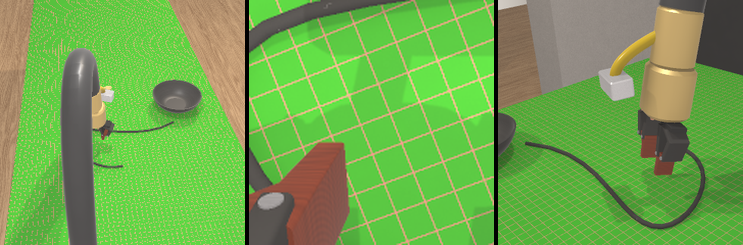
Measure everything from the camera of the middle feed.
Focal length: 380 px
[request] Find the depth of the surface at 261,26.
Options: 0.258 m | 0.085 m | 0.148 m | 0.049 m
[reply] 0.148 m
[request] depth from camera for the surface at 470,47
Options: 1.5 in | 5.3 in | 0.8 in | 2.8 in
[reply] 5.3 in
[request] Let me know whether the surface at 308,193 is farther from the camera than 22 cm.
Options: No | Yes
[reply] No
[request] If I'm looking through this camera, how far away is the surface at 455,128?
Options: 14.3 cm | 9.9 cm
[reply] 14.3 cm
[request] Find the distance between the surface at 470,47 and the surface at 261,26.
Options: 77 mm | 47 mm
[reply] 77 mm
